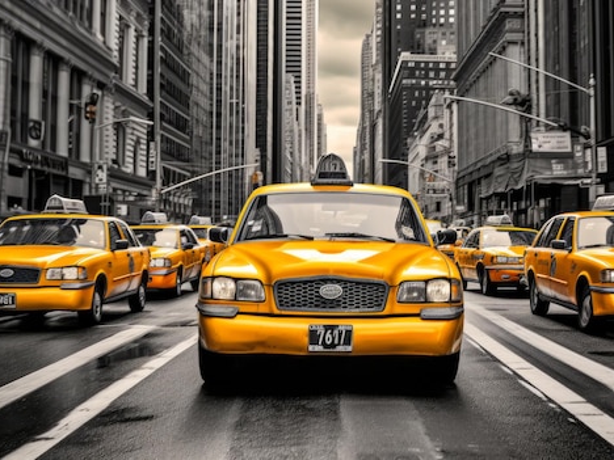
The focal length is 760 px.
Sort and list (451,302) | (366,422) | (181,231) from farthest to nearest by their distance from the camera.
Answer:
(181,231)
(451,302)
(366,422)

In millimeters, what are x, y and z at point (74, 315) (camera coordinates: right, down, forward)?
(-3926, 1439, 13041)

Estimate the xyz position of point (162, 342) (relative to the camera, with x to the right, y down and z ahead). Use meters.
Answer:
(-1.73, 1.35, 9.22)

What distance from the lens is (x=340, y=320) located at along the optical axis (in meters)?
5.58

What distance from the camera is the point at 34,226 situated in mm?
11751

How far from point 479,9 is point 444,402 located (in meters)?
76.6

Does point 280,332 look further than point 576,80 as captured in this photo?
No

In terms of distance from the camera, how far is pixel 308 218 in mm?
7120

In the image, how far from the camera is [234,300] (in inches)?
230

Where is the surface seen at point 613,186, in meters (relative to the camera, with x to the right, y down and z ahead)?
(15.06, -2.13, 37.15)

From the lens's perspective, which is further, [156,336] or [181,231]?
[181,231]

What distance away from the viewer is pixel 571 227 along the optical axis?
454 inches

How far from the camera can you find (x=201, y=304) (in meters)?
6.00

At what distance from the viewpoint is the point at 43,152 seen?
44.3 meters

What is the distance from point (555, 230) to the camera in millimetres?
12529

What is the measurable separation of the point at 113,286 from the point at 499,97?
58.8m

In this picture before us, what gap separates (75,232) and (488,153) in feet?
201

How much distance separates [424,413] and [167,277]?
38.4 feet

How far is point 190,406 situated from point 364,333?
1.36m

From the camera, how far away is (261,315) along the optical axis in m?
5.74

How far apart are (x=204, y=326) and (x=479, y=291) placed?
14.3 m

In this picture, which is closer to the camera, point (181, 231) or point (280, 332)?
point (280, 332)

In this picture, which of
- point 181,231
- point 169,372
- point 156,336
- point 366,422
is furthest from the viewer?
point 181,231
